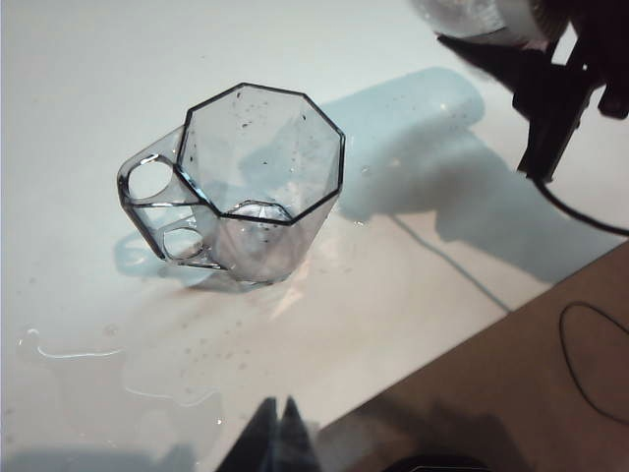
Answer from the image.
The faceted grey-tinted mug located at (232,194), left or right of the fingertips, and how much (mm)? Leave out the unit. Positive means left. +54
how much further forward from fingertips to the faceted grey-tinted mug located at (232,194)
Give it in mm. Leave out the unit. 215
